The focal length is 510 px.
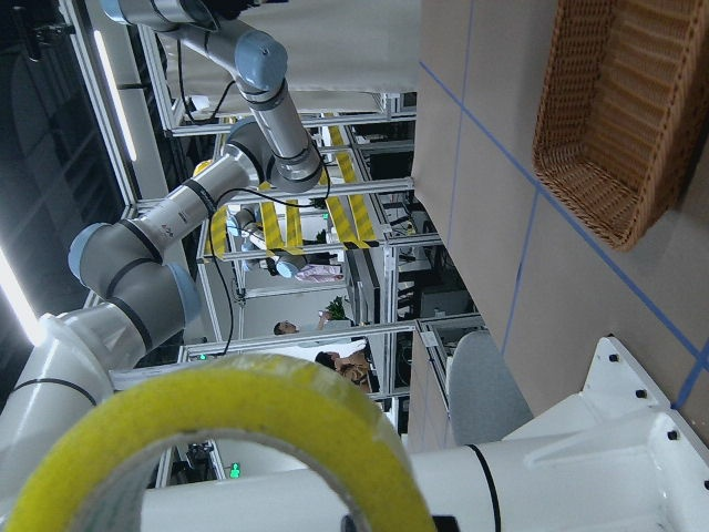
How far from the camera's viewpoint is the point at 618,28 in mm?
599

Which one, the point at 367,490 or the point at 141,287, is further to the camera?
the point at 141,287

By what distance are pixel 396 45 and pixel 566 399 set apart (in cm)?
162.8

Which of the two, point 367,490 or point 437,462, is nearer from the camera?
point 367,490

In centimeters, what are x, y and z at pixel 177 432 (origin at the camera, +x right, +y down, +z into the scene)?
(-4.1, 3.9, 11.7)

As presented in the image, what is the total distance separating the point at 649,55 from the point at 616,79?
6.1 centimetres

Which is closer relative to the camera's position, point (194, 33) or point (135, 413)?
point (135, 413)

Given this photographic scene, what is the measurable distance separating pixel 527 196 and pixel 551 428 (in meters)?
0.400

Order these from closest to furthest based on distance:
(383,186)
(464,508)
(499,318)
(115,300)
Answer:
(464,508) → (115,300) → (499,318) → (383,186)

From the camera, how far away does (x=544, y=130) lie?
697 mm

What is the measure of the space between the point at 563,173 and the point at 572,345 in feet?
0.918

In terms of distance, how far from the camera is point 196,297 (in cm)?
94.3

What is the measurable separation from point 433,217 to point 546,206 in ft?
2.274

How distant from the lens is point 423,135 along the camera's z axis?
153.9 centimetres

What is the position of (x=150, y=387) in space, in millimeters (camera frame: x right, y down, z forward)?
(-48, 29, 119)

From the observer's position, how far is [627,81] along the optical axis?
593mm

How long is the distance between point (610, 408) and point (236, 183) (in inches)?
33.84

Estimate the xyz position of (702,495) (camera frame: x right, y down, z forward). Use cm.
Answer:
(36.8, 24.5, 53.6)

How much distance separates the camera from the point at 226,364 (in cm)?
12.3

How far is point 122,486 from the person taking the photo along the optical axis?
0.127 metres

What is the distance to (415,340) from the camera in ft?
6.890

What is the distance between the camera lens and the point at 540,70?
81.7cm

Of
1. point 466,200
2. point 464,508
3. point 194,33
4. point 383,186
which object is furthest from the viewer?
point 383,186
